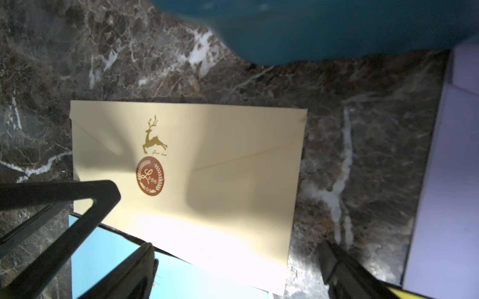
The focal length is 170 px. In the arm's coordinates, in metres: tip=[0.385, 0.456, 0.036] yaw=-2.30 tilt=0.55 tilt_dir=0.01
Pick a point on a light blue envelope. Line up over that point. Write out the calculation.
Light blue envelope: pixel (109, 258)
Spot straight below the gripper: (248, 232)
Gap right in the picture ~ -0.145 m
Gap up in the picture ~ -0.053 m
Picture right, in the arm's axes = (cos(yaw), sin(yaw)) = (cos(-2.30), sin(-2.30)) = (-0.666, -0.746)
Picture up, in the arm's axes = (-sin(yaw), cos(yaw)) = (0.746, -0.666)
Move = gap right * picture right + gap up * picture up = -0.145 * (-0.666, -0.746) + (-0.053) * (0.746, -0.666) = (0.057, 0.143) m
Target = tip + move = (0.385, 0.456) + (0.057, 0.143) = (0.442, 0.599) m
Distance to move = sqrt(0.057**2 + 0.143**2) = 0.154 m
Lined up before the move (within 0.02 m)? 0.154 >= 0.02, so no
